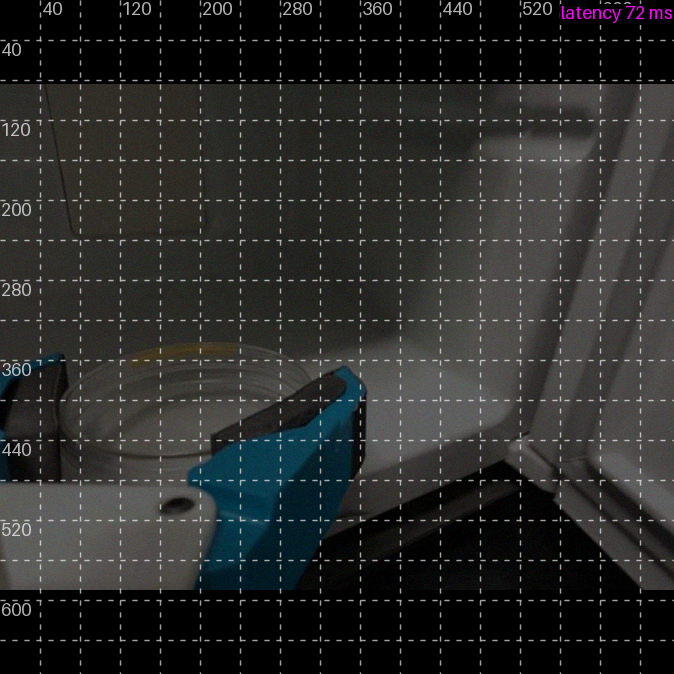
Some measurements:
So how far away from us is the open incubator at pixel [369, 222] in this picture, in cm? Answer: It's roughly 34.6 centimetres from the lens.
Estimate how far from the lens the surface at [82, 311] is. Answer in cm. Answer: The camera is 36.4 centimetres from the surface at [82, 311].
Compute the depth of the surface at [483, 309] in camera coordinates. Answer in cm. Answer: That's 25.9 centimetres.
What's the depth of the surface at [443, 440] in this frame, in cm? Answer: It's about 24.2 centimetres away.
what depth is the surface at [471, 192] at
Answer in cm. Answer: Roughly 25.5 centimetres from the viewpoint.
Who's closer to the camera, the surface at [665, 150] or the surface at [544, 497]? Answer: It looks like the surface at [665, 150] is nearer.
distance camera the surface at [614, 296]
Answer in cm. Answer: It's roughly 20.0 centimetres from the lens.
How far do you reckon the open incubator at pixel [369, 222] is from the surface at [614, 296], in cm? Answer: They're about 18.4 centimetres apart.
